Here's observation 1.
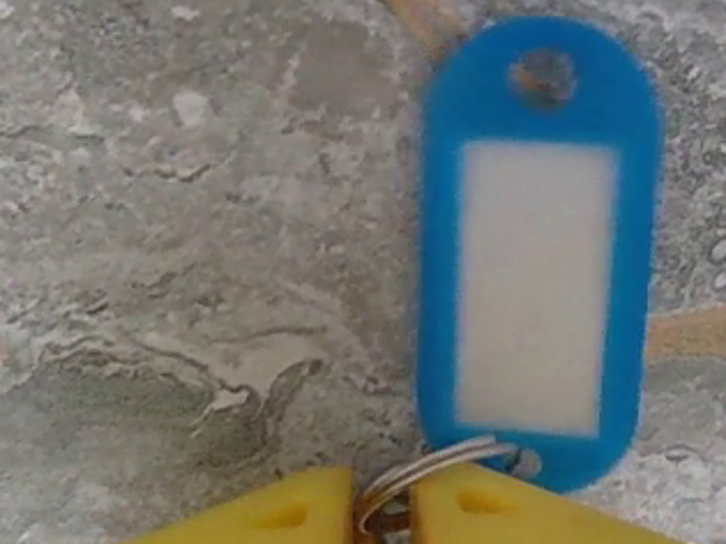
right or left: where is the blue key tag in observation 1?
right
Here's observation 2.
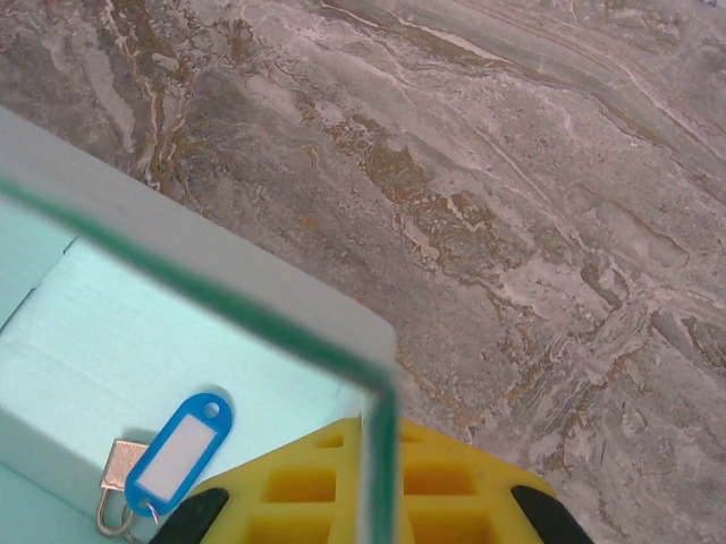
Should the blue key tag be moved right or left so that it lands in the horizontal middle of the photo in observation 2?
right
